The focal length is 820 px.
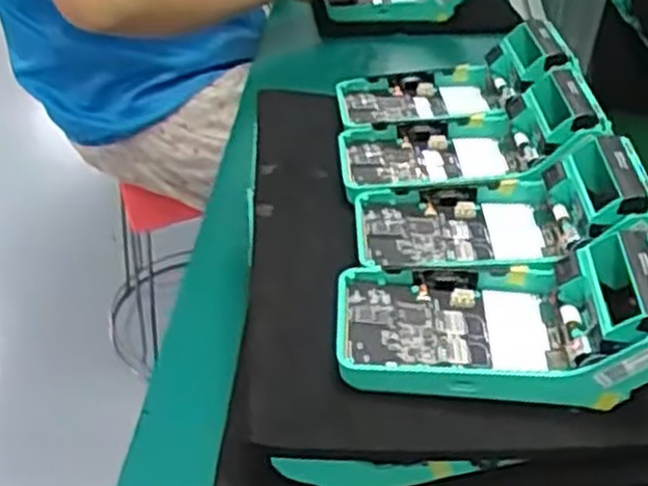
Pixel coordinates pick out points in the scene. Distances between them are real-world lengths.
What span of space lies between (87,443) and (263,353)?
1.384 metres

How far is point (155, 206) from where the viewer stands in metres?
1.186

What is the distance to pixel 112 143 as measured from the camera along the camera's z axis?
3.596 feet

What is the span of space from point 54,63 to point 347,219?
26.47 inches

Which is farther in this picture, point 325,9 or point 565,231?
point 325,9

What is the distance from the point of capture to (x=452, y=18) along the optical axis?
98.8 cm

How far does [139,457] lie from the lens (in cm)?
50.0

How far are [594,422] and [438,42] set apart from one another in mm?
659

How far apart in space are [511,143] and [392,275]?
7.10 inches

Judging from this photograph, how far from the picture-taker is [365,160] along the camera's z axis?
1.885 ft

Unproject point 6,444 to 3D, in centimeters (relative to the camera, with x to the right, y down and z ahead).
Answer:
(-72.3, 46.0, 187.1)

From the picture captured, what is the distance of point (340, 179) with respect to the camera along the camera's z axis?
0.559 meters

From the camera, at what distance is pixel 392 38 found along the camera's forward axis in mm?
977

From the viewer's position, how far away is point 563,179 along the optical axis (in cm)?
49.8

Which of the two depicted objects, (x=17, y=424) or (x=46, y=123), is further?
(x=46, y=123)

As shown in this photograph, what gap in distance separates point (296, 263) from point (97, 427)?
1340 mm

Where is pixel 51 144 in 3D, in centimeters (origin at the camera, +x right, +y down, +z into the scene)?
(-86.9, -31.3, 261.9)

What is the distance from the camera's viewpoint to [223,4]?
794mm

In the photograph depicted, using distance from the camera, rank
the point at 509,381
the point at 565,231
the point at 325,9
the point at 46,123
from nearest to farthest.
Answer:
the point at 509,381 < the point at 565,231 < the point at 325,9 < the point at 46,123

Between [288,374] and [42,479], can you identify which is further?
[42,479]

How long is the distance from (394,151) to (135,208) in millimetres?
694

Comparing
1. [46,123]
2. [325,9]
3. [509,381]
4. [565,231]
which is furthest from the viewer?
[46,123]

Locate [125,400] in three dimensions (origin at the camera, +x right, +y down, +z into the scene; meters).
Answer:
(-0.403, 0.319, 1.663)
